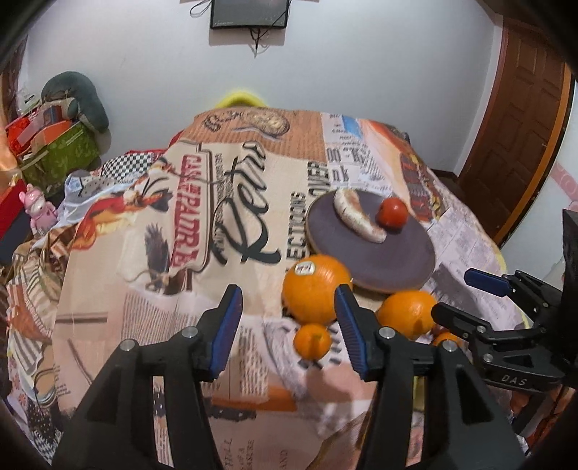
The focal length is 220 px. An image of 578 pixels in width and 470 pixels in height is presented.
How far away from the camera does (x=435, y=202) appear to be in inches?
15.42

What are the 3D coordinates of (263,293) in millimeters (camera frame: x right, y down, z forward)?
(-28, 64, 231)

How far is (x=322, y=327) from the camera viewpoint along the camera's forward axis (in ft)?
0.613

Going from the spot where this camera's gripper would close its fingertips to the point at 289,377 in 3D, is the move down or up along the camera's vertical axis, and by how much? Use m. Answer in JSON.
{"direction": "down", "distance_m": 0.092}

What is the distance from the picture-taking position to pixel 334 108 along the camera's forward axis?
1.248 meters

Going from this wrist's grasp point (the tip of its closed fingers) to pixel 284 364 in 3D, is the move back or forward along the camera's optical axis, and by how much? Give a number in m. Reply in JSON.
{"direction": "forward", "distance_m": 0.045}

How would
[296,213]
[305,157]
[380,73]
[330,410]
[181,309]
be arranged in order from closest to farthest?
1. [330,410]
2. [181,309]
3. [296,213]
4. [305,157]
5. [380,73]

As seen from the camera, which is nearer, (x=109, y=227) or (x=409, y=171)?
(x=109, y=227)

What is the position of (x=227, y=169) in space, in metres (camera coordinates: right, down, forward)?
(-0.109, -0.111, 0.369)

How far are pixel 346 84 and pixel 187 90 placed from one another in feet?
3.147

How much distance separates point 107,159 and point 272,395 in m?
1.695

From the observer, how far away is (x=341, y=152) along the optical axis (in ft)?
1.583

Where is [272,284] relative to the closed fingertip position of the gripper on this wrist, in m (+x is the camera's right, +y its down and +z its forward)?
(-0.018, 0.021, 0.108)

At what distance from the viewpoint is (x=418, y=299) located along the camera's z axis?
0.175 meters

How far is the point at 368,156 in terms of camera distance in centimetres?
47.9

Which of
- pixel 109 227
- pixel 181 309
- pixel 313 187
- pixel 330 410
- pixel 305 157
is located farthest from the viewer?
pixel 305 157

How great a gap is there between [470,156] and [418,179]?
6.400 ft

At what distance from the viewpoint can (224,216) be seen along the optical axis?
27.5 cm

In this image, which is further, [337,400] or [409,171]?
[409,171]

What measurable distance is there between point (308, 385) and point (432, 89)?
1918 millimetres

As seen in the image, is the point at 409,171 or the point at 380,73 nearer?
the point at 409,171

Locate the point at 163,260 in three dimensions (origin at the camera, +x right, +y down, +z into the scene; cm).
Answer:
(-14.8, 3.2, 22.9)

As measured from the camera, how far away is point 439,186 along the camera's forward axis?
465 millimetres

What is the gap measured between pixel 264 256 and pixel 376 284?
135mm

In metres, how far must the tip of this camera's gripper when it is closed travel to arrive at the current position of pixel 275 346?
0.093

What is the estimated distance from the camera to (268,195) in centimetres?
34.7

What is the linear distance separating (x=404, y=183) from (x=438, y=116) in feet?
5.282
